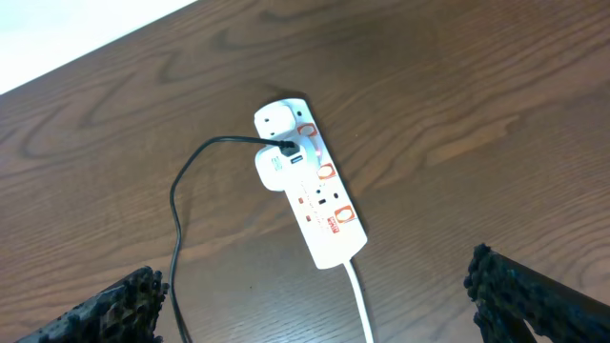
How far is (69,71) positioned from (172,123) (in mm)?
197

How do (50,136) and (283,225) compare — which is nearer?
(283,225)

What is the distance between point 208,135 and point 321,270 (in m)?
0.229

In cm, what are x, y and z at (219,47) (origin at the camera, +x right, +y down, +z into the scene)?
(-11.6, -17.4, 43.6)

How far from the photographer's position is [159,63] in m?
0.445

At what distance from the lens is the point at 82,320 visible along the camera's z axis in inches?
2.57

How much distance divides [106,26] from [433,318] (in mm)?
573

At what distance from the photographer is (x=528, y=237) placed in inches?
13.51

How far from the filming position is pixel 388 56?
1.309 feet

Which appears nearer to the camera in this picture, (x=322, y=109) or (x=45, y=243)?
(x=322, y=109)

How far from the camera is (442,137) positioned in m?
0.375

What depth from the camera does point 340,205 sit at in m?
0.356

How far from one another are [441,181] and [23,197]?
575mm

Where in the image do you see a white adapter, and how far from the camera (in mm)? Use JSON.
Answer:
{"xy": [274, 171], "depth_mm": 338}

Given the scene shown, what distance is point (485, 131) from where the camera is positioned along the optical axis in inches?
14.48

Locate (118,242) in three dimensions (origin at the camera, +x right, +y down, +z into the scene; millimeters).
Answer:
(-246, 98, 413)

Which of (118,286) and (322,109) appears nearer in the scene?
(118,286)

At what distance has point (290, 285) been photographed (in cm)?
37.3
